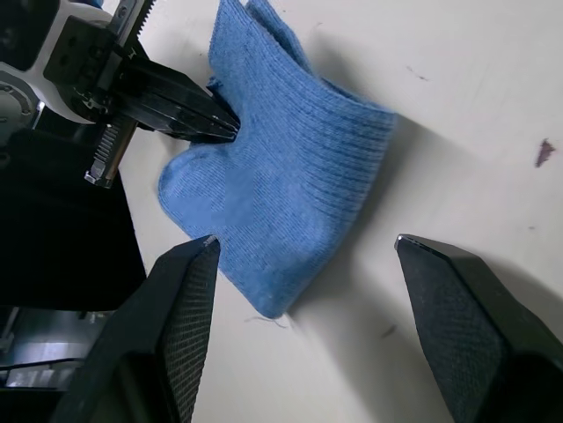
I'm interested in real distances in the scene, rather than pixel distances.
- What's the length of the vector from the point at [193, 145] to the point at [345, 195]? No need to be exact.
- Just about 11cm.
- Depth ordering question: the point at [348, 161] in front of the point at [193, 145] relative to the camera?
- Yes.
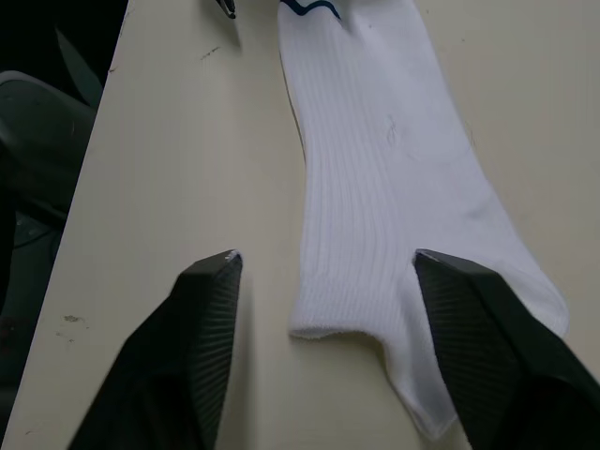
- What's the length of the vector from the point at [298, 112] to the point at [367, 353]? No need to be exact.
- Just about 10cm.
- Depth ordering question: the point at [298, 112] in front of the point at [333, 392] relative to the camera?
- No.
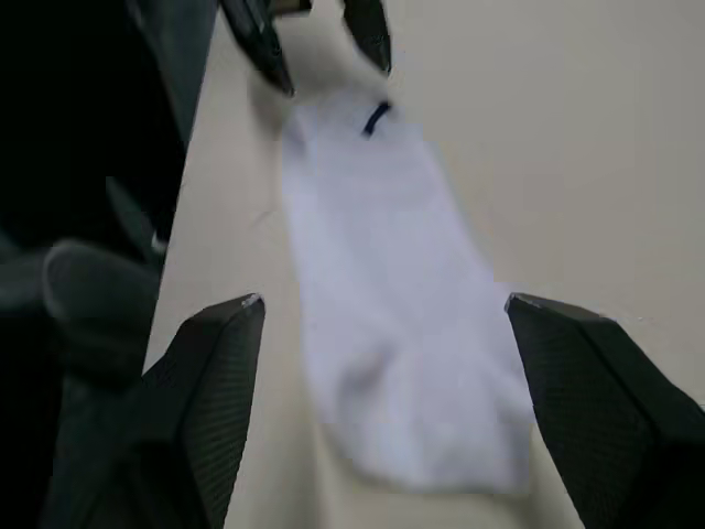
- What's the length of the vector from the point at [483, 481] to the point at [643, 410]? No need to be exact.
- Just about 8cm.
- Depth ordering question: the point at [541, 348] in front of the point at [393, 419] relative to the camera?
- Yes.
